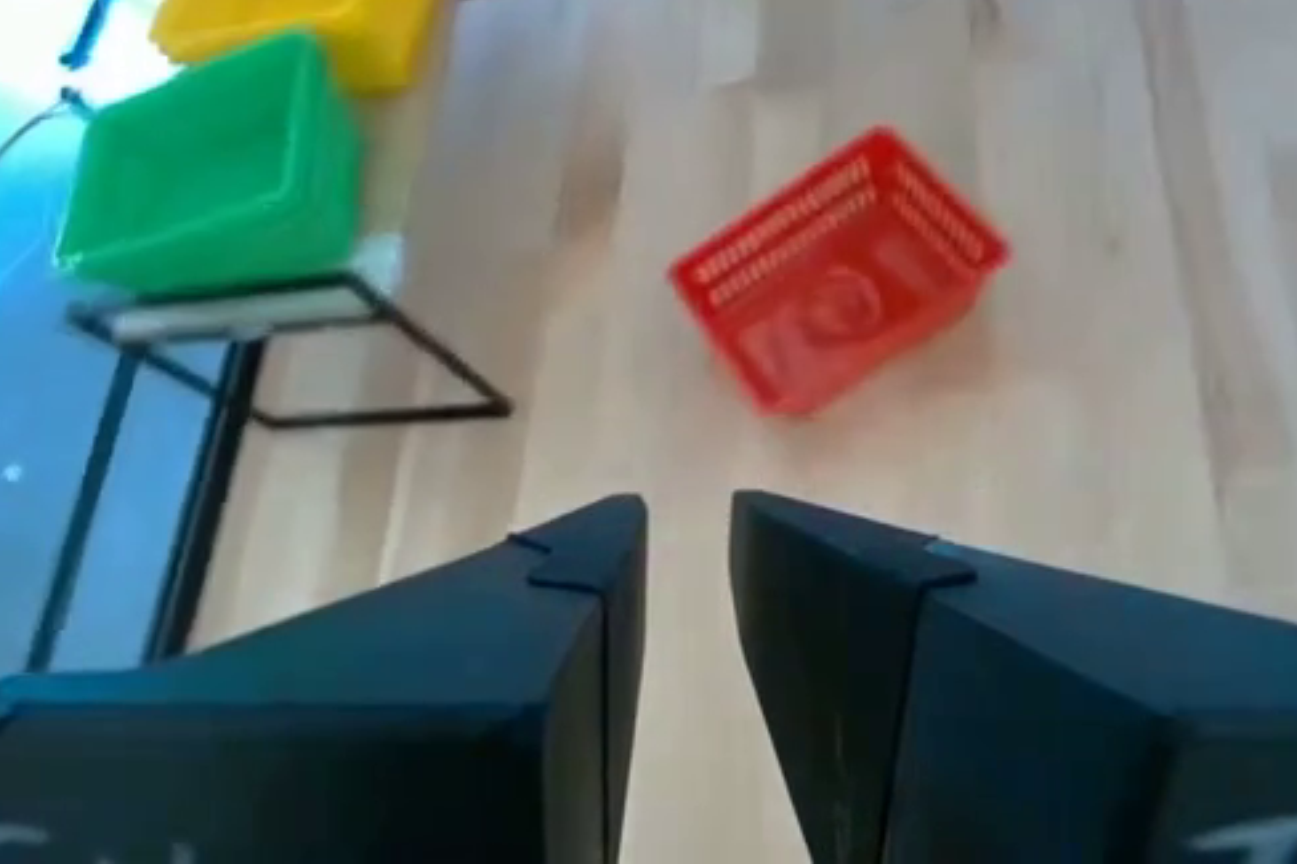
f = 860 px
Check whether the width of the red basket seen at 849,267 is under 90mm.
No
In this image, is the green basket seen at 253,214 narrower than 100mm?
No
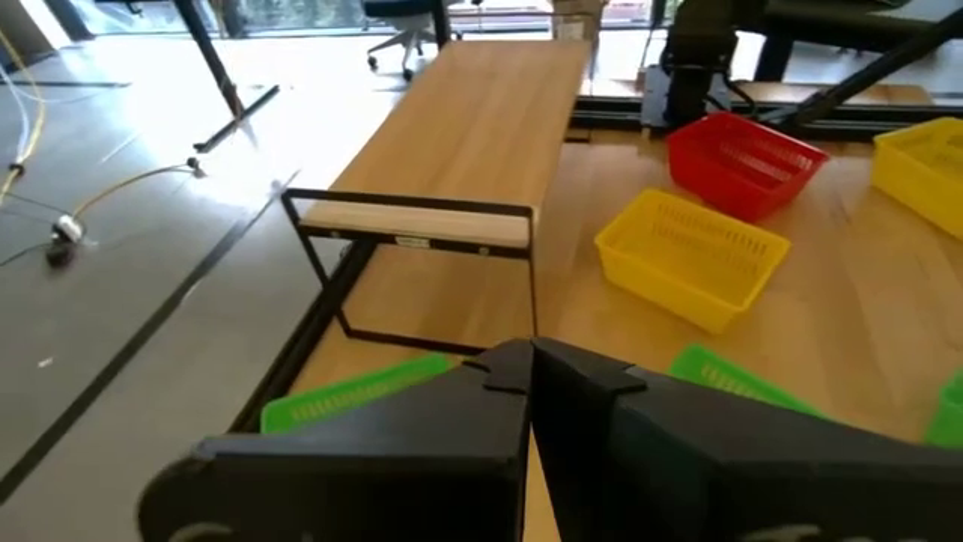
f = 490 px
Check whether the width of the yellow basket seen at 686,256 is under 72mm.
No
